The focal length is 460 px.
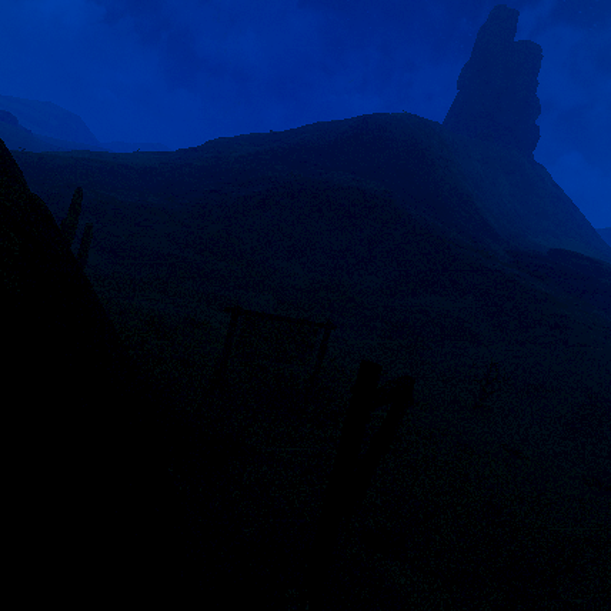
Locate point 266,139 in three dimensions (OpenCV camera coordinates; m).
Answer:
(-5.11, -21.72, 57.64)

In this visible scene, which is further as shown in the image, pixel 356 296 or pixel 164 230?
pixel 164 230

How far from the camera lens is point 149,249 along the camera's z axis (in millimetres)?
29294

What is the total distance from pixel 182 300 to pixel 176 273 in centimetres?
587

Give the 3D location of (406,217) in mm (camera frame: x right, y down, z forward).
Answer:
(7975, -7090, 37185)

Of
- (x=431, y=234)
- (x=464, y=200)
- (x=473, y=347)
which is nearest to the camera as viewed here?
(x=473, y=347)

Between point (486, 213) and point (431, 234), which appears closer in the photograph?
point (431, 234)

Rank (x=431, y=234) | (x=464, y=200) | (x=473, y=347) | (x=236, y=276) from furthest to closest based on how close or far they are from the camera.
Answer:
(x=464, y=200)
(x=431, y=234)
(x=236, y=276)
(x=473, y=347)

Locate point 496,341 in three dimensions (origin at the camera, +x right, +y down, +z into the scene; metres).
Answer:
(10.37, 1.90, 26.91)

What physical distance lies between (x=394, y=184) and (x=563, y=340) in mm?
24130

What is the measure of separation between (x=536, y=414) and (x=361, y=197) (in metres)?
23.0

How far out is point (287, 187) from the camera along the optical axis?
37.8 meters

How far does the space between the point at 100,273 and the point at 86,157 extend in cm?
2942

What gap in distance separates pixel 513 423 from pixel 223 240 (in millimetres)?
21149

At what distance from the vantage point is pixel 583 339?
2765 centimetres

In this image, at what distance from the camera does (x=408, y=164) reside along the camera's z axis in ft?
161

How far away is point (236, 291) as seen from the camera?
2697 centimetres

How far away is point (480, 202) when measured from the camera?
188 ft

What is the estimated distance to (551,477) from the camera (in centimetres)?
1303

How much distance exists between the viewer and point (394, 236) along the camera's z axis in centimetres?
3597

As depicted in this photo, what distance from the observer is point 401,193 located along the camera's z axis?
45071 millimetres

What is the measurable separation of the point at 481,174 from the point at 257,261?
4862cm
